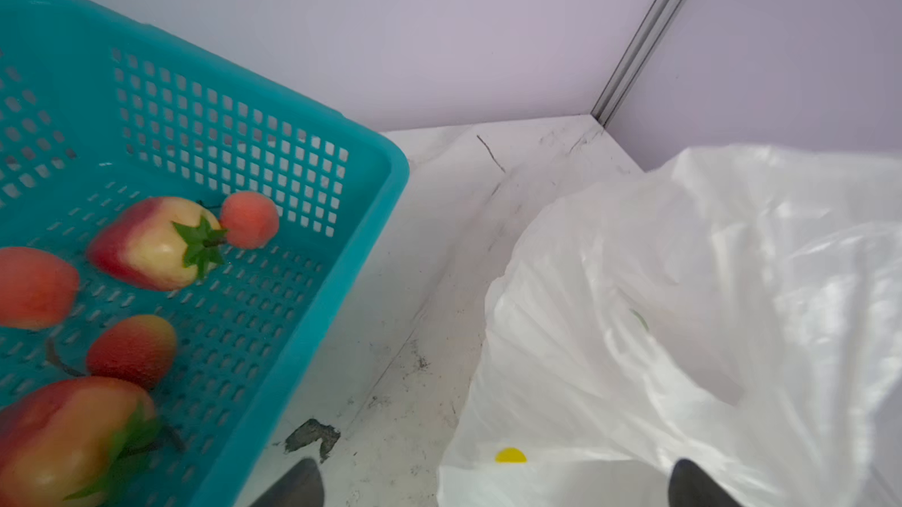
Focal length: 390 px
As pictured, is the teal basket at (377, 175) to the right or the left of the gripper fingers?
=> Left.
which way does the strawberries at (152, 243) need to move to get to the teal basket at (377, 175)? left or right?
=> Right.
